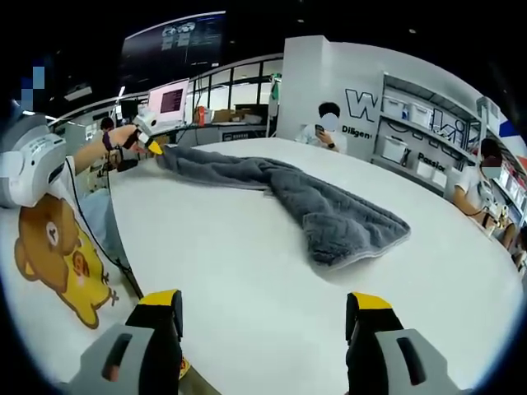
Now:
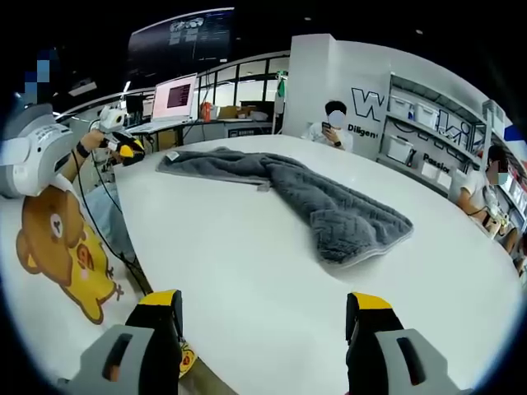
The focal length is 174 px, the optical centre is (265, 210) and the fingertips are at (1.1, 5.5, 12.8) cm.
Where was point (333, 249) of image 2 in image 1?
[323, 252]
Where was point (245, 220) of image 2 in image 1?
[240, 223]
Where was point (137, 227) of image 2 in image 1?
[130, 232]
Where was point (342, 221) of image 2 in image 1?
[334, 224]
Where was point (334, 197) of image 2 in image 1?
[331, 200]
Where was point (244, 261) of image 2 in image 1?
[237, 264]
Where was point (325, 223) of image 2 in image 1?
[317, 226]
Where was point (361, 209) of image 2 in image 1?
[357, 211]
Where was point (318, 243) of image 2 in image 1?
[309, 245]
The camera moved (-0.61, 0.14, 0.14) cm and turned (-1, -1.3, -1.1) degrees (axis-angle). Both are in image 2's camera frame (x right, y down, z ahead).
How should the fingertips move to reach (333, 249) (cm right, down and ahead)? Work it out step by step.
Same point in image 1: (323, 252)
Lens distortion: small
With the camera's turn undone = (323, 252) rotated by (1, 1.3, 1.1) degrees = (326, 250)
Disparity in x = 326 - 333 = -7 px, too small to triangulate
Depth by eye ~ 20.6 cm
Right of the camera ~ 8.7 cm
Down from the camera ~ 5.0 cm
Offset = (right, down, depth) - fingertips = (8.7, 5.0, 20.6) - (1.1, 5.5, 12.8) = (7.6, -0.5, 7.8) cm
Between the fingers? no
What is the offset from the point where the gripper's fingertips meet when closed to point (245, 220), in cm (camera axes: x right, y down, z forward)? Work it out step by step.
Same point in image 1: (240, 223)
Lens distortion: small
With the camera's turn undone = (240, 223) rotated by (1, 1.3, 1.1) degrees = (244, 219)
Disparity in x = 244 - 245 = -1 px, too small to triangulate
Depth by eye ~ 29.5 cm
Right of the camera = (x - centre x) * depth / focal length = (245 - 265) * 29.5 / 174 = -3.4 cm
Down from the camera = (y - centre y) * depth / focal length = (220 - 210) * 29.5 / 174 = 1.7 cm
Offset = (right, down, depth) - fingertips = (-3.4, 1.7, 29.5) - (1.1, 5.5, 12.8) = (-4.5, -3.8, 16.7) cm
Between the fingers? no
